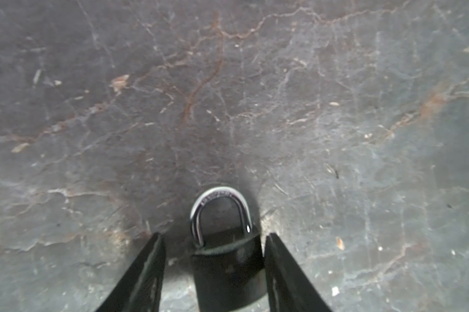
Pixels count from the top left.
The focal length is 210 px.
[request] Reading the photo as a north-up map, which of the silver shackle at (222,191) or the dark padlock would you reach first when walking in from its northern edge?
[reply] the silver shackle
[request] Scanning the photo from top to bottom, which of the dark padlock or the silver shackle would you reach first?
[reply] the silver shackle
